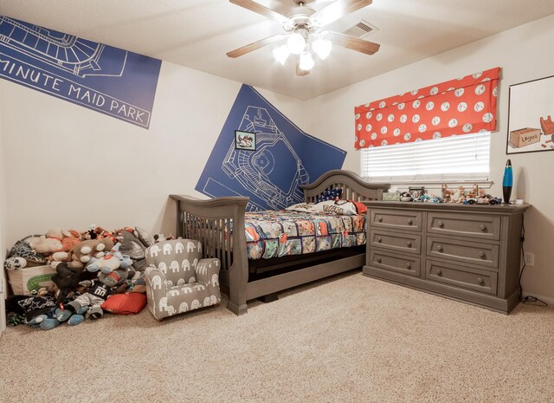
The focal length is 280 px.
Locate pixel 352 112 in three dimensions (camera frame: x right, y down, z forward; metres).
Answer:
(1.04, -1.22, 3.88)

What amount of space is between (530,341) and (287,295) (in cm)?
169

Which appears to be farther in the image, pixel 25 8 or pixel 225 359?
pixel 25 8

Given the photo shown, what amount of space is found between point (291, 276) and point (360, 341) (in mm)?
911

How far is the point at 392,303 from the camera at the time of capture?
2.37 m

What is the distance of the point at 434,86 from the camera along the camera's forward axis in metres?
3.02

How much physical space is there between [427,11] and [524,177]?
163 cm

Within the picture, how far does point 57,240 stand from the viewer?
2.37 m

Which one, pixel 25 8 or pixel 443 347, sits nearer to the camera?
pixel 443 347

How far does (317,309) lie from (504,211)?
1622 mm

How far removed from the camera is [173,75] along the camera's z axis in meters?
3.24

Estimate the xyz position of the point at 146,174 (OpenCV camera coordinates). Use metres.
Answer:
(-1.43, -0.29, 3.11)

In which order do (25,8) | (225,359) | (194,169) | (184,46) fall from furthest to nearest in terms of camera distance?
(194,169) → (184,46) → (25,8) → (225,359)

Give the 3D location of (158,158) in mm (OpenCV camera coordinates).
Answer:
(-1331, -487, 3191)

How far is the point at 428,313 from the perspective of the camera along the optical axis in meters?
2.19

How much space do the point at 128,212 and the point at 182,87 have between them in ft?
5.08

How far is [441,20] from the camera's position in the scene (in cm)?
239

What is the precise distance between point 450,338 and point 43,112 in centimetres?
368

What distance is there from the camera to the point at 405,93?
3.29 meters

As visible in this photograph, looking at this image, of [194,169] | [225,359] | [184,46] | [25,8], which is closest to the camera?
[225,359]

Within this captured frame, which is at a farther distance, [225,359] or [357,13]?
[357,13]

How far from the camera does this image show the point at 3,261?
2090 millimetres

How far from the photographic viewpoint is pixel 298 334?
74.2 inches
